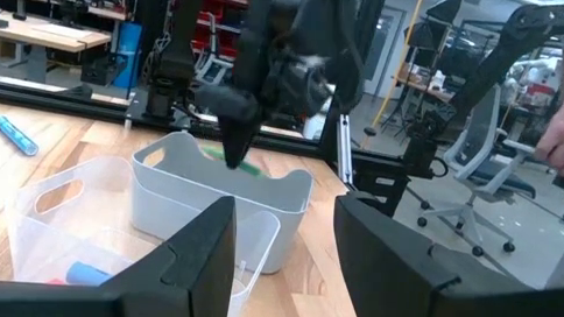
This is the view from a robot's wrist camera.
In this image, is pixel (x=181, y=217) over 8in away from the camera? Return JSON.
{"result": true}

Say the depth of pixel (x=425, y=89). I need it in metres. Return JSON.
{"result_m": 4.86}

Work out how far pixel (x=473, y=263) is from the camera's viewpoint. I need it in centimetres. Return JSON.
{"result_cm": 7}

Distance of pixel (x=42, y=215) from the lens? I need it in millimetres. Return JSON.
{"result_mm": 379}

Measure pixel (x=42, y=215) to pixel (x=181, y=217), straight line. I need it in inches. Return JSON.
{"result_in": 6}

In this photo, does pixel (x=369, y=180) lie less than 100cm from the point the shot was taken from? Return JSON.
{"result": true}

